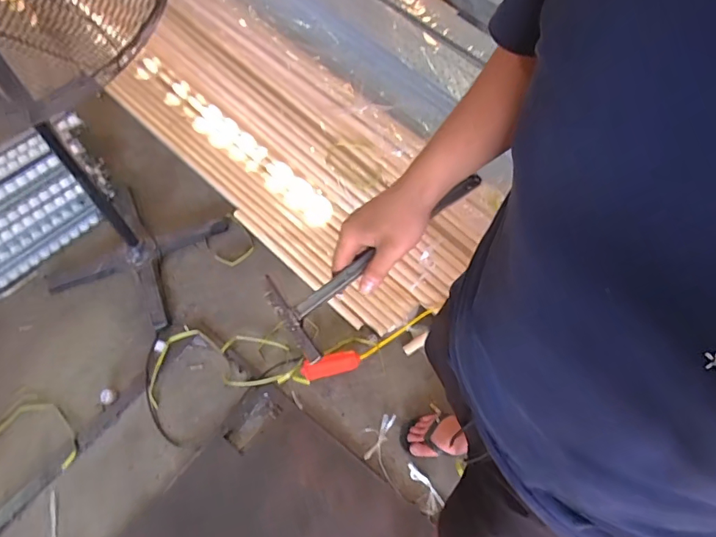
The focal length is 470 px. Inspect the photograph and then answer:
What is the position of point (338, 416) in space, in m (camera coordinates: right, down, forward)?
(-0.054, 0.411, 1.307)

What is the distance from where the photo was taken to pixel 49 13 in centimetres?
85.4

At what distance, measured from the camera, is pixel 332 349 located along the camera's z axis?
4.585 feet

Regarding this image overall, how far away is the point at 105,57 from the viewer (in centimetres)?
101.5

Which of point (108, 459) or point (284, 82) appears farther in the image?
point (284, 82)

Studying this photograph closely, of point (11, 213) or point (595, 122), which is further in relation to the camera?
point (11, 213)

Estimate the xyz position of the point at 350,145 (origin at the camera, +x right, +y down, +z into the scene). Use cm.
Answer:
(-2.5, -41.2, 157.4)

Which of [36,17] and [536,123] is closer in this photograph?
[536,123]

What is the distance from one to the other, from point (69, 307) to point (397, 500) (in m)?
1.14

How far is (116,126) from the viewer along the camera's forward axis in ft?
5.77

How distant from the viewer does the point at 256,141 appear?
5.517 feet

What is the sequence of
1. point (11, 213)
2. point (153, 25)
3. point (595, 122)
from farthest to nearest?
1. point (11, 213)
2. point (153, 25)
3. point (595, 122)

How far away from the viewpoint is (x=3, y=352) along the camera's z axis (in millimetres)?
1394

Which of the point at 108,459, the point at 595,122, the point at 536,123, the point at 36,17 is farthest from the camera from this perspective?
the point at 108,459

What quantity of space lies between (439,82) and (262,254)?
2.828ft

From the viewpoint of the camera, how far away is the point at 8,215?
4.952ft

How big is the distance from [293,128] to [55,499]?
4.241 ft

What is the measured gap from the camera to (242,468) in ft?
4.00

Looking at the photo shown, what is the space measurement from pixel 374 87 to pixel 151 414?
1245mm

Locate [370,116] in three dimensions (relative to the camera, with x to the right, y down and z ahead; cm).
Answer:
(4.1, -50.7, 156.5)

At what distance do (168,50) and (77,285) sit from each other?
0.94m

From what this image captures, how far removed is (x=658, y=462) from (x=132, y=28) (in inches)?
45.05

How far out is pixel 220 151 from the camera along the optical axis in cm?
170.7
